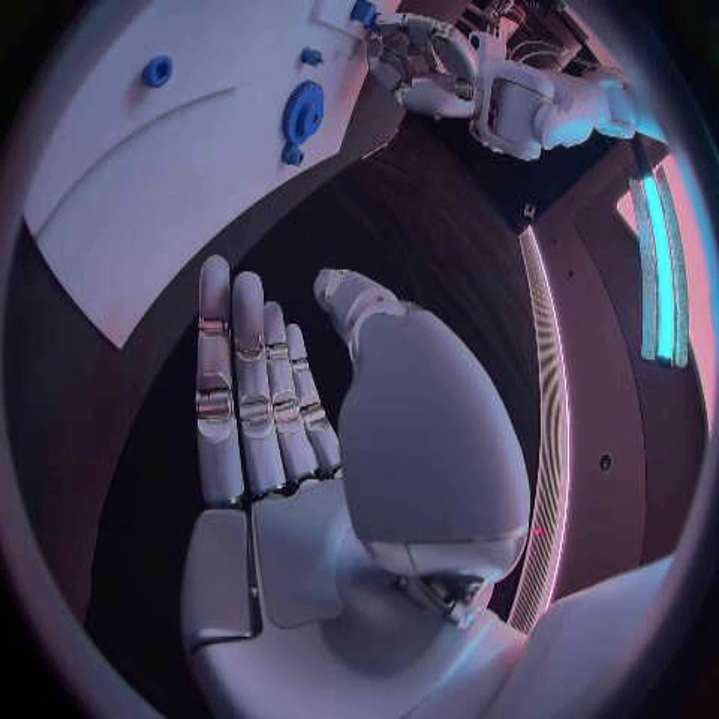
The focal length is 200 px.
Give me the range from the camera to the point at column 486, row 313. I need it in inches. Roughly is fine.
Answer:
About 48 in.
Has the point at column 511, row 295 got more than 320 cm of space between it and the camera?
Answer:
no
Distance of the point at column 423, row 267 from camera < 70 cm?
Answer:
no
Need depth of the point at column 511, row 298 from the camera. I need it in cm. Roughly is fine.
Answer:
148 cm from the camera.
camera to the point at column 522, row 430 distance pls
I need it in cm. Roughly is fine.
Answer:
About 112 cm from the camera.
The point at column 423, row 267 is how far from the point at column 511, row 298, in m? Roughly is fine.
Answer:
1.12 m or so.
